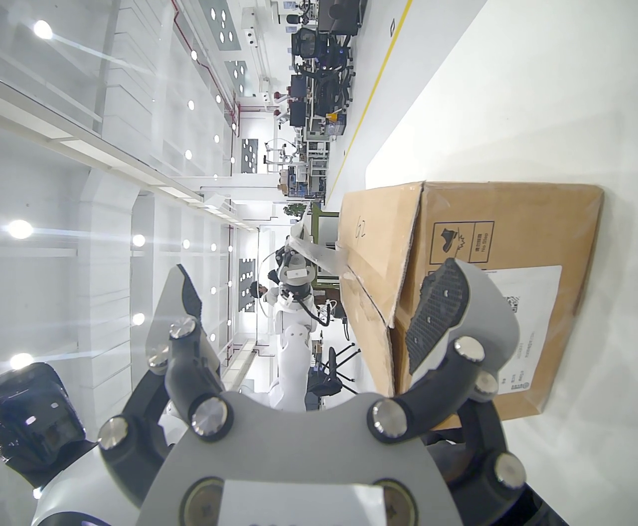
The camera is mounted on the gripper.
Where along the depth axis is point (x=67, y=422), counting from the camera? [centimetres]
45 cm, roughly.
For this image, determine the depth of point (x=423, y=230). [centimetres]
Around 19 cm.
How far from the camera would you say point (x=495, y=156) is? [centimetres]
The depth is 28 cm.
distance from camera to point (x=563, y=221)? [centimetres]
18 cm from the camera.
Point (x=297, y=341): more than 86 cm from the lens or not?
No.
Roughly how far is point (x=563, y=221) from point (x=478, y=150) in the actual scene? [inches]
Just about 7 in.
